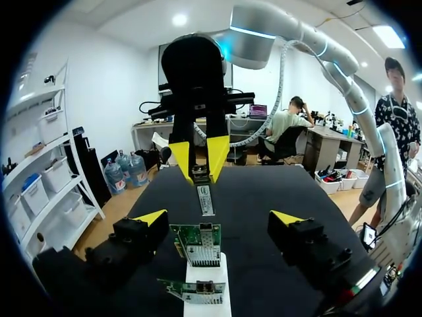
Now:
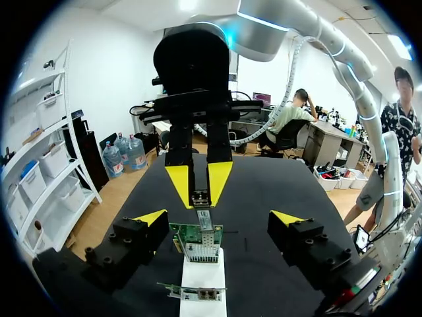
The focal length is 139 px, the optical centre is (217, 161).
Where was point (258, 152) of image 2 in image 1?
[258, 163]
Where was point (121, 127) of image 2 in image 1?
[122, 144]
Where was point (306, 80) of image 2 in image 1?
[301, 88]
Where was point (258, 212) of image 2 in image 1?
[258, 216]
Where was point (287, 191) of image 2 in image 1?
[286, 194]
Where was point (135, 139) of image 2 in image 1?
[136, 156]
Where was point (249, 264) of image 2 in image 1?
[252, 267]
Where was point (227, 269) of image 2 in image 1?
[230, 274]
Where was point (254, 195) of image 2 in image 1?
[254, 200]
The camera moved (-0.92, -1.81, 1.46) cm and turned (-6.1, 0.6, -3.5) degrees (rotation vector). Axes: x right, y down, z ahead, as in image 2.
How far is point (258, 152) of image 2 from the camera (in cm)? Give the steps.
In image 1: (258, 163)
Lens distortion: small
Without the rotation = (258, 163) rotated by (6.1, -0.6, 3.5) degrees = (257, 151)
Shift in x = 257 - 258 = -1 px, too small to triangulate
Depth by eye ~ 237.8 cm
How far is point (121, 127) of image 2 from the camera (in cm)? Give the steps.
In image 1: (122, 144)
Lens distortion: too large to triangulate
Depth by eye ~ 201.4 cm
